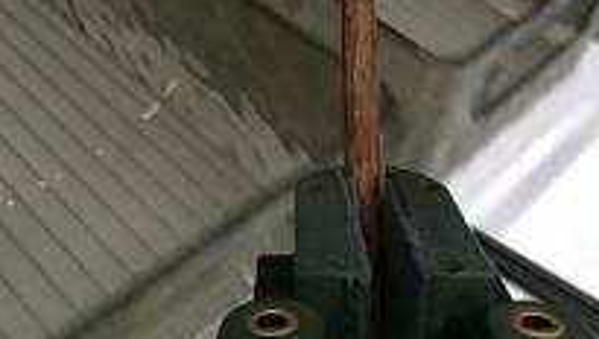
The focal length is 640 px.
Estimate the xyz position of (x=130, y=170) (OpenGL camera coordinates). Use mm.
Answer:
(-63, -1, -238)

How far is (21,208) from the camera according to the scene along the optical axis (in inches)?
8.74

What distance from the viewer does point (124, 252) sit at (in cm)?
21.5

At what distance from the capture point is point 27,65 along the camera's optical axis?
0.268 m

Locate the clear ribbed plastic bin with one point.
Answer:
(56, 168)

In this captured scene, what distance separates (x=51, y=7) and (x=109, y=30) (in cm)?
4.9

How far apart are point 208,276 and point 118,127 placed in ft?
0.414

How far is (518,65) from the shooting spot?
0.237 m

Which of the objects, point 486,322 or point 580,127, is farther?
point 580,127

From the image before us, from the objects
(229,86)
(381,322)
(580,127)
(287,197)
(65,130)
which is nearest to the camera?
(381,322)

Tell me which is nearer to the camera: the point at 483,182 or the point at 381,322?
the point at 381,322

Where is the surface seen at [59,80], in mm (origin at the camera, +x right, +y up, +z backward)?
(-99, 37, -265)

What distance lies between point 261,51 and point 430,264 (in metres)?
0.133

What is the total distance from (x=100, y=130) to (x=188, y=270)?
0.438 ft

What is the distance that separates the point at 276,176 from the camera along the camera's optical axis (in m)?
0.232

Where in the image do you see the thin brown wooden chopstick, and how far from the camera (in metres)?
(360, 51), 0.113 metres

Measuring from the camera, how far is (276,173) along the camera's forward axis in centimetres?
23.1

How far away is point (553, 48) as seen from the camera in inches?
10.21

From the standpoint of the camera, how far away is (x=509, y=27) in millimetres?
191
